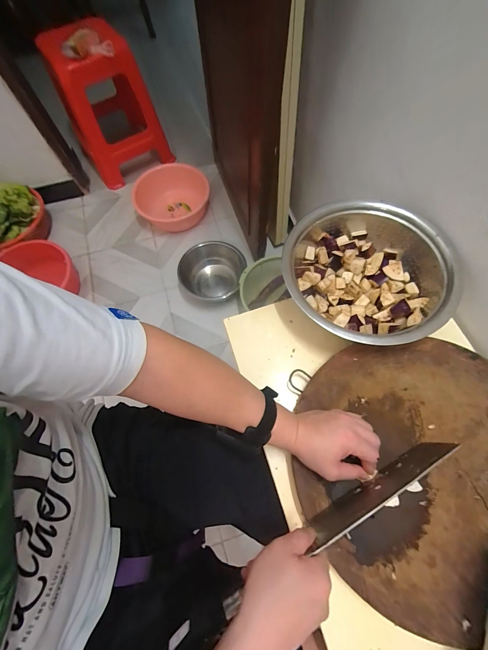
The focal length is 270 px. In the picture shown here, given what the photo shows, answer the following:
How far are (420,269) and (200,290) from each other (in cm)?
79.0

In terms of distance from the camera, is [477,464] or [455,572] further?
[477,464]

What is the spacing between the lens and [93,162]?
4.016 ft

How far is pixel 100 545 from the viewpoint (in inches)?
12.20

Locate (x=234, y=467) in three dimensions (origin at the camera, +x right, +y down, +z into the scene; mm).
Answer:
(-14, 217, 407)

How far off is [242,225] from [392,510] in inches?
37.94

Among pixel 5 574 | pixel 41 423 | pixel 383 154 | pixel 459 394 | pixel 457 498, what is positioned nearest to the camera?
pixel 5 574

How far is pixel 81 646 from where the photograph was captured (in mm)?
290

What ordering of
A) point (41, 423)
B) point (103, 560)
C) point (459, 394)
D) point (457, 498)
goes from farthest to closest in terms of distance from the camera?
point (459, 394)
point (457, 498)
point (103, 560)
point (41, 423)

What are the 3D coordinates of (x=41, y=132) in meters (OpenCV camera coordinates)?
(-0.728, -0.694, 0.965)

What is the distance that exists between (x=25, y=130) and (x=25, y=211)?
277mm

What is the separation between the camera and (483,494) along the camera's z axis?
0.361 meters

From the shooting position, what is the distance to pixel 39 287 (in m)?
0.215

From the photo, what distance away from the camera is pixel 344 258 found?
50.9 centimetres

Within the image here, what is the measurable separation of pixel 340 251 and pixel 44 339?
0.505 metres

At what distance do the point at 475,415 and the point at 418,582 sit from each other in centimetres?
23.4

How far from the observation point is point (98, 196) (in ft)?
4.210

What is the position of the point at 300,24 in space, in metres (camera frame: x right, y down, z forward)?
(0.144, -0.771, 0.688)

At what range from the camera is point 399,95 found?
80.2 cm

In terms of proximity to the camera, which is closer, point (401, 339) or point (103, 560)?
point (103, 560)

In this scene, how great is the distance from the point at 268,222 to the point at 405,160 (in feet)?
1.723

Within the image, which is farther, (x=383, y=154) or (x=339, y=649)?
(x=383, y=154)

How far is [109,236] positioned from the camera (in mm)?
1171
